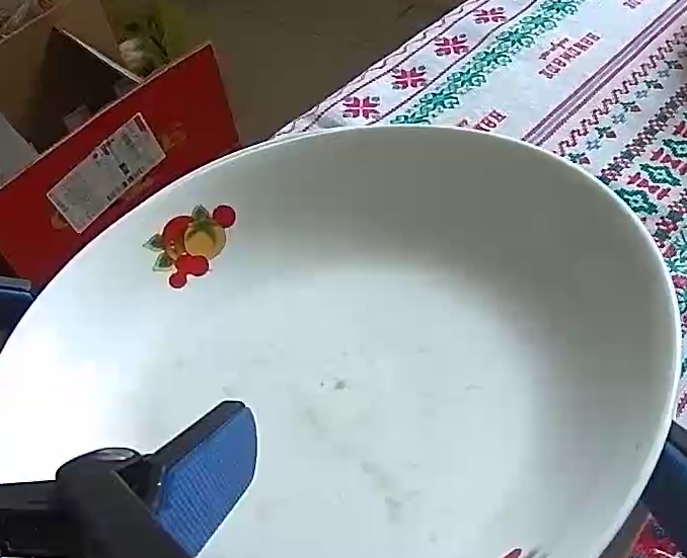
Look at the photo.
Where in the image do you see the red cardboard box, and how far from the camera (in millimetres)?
103,157, 739 millimetres

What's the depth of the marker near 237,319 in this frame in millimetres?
Not in the image

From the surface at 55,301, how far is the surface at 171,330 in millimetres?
34 millimetres

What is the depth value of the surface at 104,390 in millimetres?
193 millimetres

